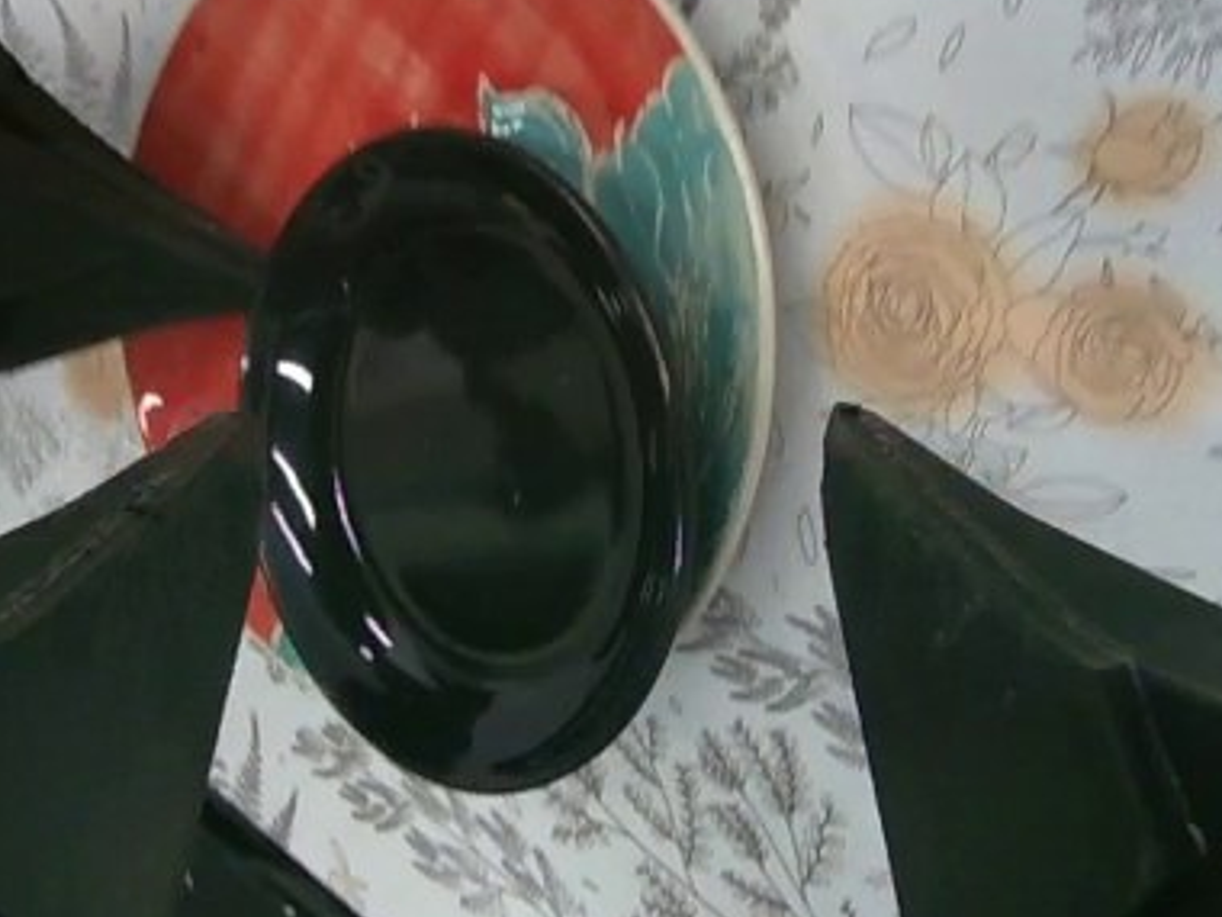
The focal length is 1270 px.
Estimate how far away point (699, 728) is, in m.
0.304
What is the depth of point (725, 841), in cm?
30.2
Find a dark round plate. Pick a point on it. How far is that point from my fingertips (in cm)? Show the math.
Where the fingertips would meet: at (542, 434), depth ≈ 14.9 cm
Dark round plate: at (477, 548), depth ≈ 30.0 cm
Ahead = object depth − fingertip depth = 30.0 − 14.9 = 15.1 cm
Right of the fingertips ≈ -1.7 cm
Down from the fingertips ≈ 4.7 cm
Straight-line distance = √(ahead² + right² + down²) = √(15.1² + (-1.7)² + 4.7²) = 15.9 cm
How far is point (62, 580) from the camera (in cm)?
9.2
